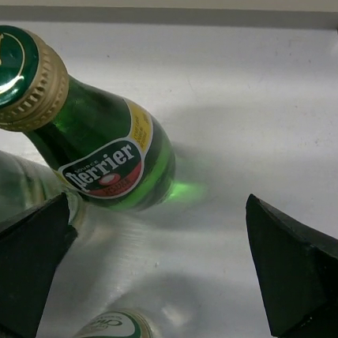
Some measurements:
1. Lateral shift needed to align the end effector with the green Perrier bottle located at 101,147?
A. 21 mm right
B. 21 mm left
B.
2. What is the projected distance from the fingertips to the green Perrier bottle located at 101,147 along the approach direction? A rough figure will do.
6 mm
